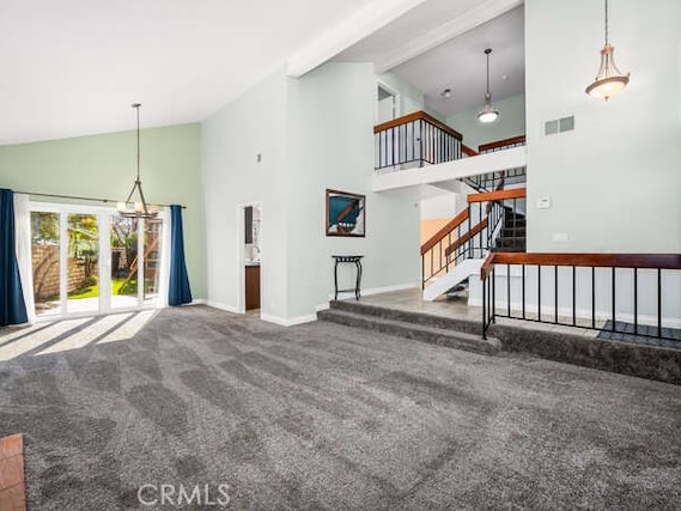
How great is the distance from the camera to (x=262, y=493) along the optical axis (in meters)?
1.62

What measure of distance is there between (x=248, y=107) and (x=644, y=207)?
238 inches

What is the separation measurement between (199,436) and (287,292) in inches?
124

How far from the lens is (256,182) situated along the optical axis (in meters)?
5.89

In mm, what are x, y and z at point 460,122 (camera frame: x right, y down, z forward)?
(3591, -3972, 9844)

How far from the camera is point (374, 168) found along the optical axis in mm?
6751

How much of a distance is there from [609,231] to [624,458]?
3006 mm

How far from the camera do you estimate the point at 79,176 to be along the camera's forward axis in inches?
242

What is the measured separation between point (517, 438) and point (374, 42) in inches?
245

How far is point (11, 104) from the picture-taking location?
13.5 feet

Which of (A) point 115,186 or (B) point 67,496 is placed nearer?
(B) point 67,496

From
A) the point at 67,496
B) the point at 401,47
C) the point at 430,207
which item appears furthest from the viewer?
the point at 430,207

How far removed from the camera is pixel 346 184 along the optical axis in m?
6.16

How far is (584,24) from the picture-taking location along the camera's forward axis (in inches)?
158

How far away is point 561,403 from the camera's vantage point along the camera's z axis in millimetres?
2448

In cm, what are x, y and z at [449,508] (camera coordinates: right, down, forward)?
(49, 114, 149)

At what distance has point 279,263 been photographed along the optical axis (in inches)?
211

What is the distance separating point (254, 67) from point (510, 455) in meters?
5.78

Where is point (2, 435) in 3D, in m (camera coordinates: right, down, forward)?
(-2.21, 1.18, 2.25)

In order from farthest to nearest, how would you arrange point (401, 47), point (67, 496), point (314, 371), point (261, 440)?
point (401, 47) > point (314, 371) > point (261, 440) > point (67, 496)

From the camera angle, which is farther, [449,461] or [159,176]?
[159,176]

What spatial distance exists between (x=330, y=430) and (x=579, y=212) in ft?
13.0
